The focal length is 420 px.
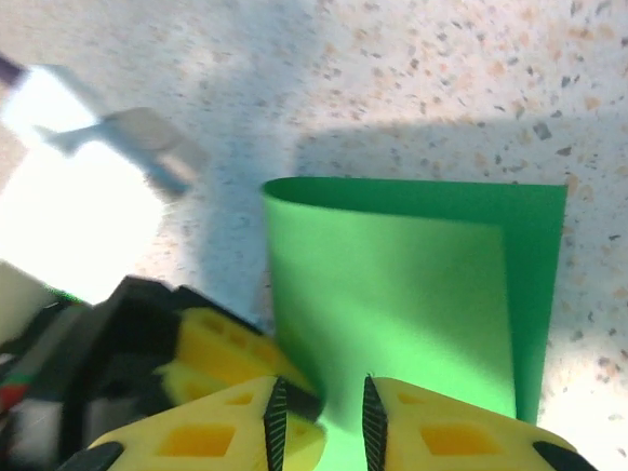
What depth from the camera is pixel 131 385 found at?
11.3cm

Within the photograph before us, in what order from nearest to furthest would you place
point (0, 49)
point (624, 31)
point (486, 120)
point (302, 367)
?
point (624, 31) < point (486, 120) < point (302, 367) < point (0, 49)

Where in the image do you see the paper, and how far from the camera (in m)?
(404, 291), 0.124 m

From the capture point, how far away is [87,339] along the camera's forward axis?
4.67 inches

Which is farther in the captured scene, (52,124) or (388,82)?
(388,82)

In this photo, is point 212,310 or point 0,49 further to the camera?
point 0,49

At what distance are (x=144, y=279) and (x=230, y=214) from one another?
0.05m

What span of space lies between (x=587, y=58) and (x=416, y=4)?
2.09 inches

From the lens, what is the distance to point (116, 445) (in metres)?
0.06

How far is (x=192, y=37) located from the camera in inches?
8.21

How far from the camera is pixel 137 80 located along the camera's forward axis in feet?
0.81

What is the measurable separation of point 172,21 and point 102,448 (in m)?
0.22

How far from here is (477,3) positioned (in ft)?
0.39

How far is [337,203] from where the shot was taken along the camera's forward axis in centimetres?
15.1

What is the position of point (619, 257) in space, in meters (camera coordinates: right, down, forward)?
(0.073, 0.005, 0.099)

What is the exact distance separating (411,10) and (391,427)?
12.1 centimetres

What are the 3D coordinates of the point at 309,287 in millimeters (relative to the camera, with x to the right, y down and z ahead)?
(-1, 18, 148)

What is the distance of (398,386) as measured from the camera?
0.08 metres
